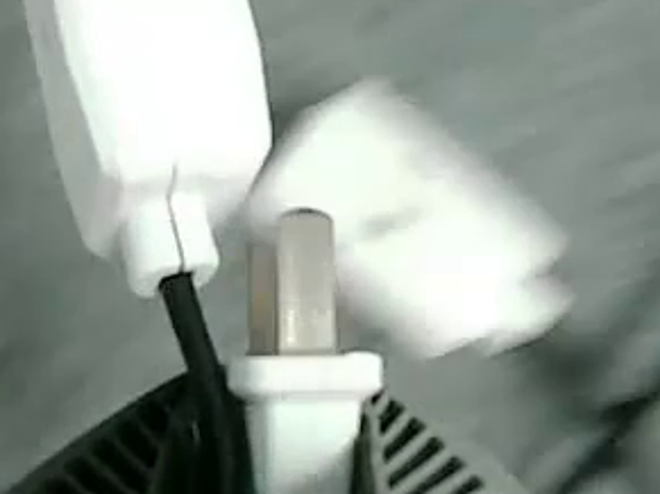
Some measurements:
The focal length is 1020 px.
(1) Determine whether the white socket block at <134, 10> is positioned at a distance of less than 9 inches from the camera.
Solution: yes
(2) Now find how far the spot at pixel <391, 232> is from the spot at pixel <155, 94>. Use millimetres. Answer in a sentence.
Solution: Measured in 3D, the distance from the spot at pixel <155, 94> to the spot at pixel <391, 232> is 83 millimetres.
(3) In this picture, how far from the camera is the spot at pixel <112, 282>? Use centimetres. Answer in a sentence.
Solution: From the lens, the spot at pixel <112, 282> is about 22.2 centimetres away.
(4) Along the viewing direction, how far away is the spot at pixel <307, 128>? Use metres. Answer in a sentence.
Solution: The z-distance from the camera to the spot at pixel <307, 128> is 0.195 metres.
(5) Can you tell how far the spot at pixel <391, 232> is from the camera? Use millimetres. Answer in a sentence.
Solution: Relative to the camera, the spot at pixel <391, 232> sits at a depth of 192 millimetres.
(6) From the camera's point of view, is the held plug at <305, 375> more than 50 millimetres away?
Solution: yes
